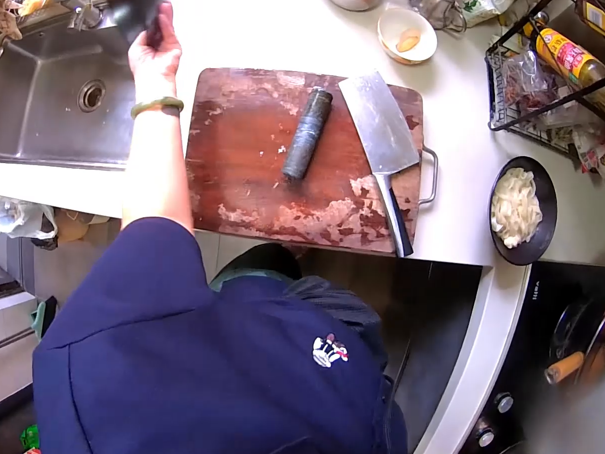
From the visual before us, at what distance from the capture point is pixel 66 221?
103.3 cm

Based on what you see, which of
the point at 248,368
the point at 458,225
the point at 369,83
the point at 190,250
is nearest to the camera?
the point at 248,368

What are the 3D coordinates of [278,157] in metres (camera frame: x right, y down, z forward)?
(-0.038, -0.111, 0.483)

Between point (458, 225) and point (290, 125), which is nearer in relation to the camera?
point (290, 125)

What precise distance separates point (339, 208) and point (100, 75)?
0.830 metres

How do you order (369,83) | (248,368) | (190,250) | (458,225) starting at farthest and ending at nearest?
1. (458,225)
2. (369,83)
3. (190,250)
4. (248,368)

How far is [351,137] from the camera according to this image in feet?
1.588

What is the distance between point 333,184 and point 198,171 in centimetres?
22.0

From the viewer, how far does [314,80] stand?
474 millimetres

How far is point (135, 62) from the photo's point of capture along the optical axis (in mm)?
330

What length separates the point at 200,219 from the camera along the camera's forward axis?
484mm

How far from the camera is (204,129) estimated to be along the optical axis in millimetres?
475

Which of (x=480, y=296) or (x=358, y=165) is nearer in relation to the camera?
(x=358, y=165)

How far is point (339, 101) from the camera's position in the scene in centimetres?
47.5

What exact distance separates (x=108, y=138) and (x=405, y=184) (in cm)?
77.3

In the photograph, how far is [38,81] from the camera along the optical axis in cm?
70.3

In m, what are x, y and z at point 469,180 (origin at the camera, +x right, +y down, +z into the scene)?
(0.322, -0.081, 0.522)

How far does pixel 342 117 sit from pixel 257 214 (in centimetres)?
20.9

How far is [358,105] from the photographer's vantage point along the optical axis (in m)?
0.470

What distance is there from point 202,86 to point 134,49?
155 millimetres

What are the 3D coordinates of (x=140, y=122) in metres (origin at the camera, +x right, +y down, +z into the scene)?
(-0.204, -0.134, 0.338)

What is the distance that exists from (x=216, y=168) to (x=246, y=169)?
5.0 centimetres

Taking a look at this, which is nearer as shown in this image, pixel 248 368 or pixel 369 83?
pixel 248 368
